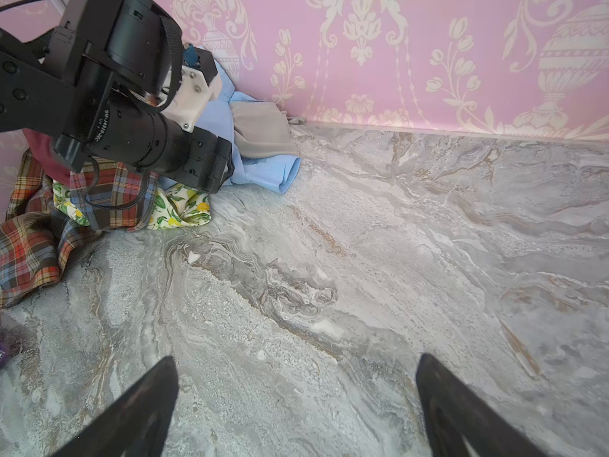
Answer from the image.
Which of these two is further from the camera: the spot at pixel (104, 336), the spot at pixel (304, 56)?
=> The spot at pixel (304, 56).
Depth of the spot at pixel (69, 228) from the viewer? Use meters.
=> 0.399 m.
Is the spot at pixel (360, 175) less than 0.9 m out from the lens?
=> Yes.
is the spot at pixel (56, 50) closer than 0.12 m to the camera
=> No.
